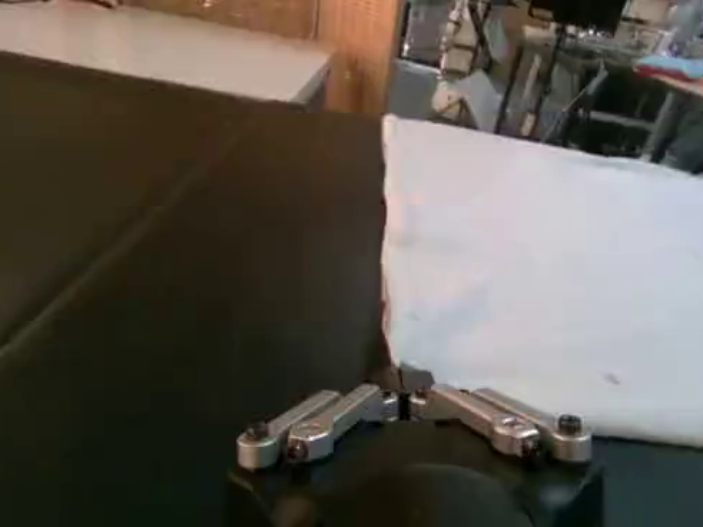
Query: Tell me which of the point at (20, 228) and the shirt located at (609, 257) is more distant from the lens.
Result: shirt located at (609, 257)
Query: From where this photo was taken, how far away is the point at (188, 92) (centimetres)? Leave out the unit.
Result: 60.6
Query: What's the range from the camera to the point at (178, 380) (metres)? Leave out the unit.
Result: 0.214
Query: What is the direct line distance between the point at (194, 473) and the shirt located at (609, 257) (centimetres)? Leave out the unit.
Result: 34.5
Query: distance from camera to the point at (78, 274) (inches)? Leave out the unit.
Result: 10.6
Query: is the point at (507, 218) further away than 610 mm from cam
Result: no
